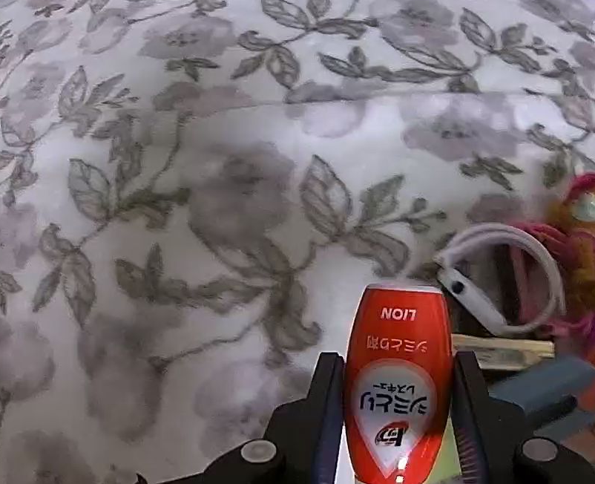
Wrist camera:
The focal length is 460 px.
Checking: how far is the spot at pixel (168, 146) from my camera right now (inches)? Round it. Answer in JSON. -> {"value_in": 10}
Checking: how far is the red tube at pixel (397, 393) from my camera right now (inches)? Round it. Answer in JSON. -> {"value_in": 4}
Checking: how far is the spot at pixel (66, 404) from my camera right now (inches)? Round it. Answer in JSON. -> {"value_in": 8}
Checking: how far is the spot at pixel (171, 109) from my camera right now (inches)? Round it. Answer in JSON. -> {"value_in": 11}
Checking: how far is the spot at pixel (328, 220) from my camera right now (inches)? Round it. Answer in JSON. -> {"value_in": 9}
